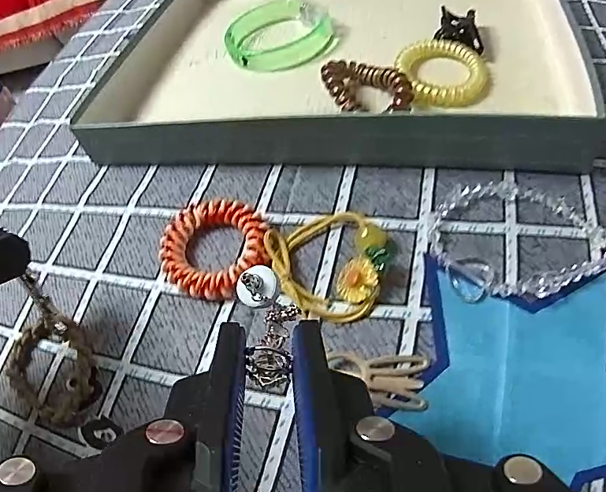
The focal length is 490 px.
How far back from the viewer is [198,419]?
0.081m

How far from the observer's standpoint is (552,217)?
7.77 inches

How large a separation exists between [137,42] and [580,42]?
295 mm

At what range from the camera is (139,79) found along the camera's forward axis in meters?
0.321

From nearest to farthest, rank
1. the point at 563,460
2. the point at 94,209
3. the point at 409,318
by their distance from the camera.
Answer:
the point at 563,460
the point at 409,318
the point at 94,209

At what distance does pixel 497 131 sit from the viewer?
7.78 inches

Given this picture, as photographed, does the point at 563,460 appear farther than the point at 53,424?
No

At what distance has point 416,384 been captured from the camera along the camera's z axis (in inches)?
6.75

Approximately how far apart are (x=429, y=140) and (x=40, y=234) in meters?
0.228

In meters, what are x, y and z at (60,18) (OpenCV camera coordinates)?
(-0.707, -0.667, 1.184)

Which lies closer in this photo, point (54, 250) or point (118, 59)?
point (54, 250)

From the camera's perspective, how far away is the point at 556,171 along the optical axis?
8.18 inches

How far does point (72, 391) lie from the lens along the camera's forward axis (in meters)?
0.196

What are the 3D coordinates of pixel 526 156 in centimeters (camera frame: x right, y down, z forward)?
(10.5, -4.0, 20.6)

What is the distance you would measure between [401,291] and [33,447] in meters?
0.179

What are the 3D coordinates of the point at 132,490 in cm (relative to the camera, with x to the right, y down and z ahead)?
(-2.4, 3.6, 6.1)

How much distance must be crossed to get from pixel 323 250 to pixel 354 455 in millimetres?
143

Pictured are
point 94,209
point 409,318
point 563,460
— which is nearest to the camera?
point 563,460

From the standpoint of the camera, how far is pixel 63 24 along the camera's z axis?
1205mm

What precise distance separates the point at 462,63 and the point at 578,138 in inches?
3.94

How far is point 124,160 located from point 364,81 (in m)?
0.152

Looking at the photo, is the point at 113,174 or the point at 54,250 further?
the point at 113,174

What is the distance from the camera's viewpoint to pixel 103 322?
218 millimetres
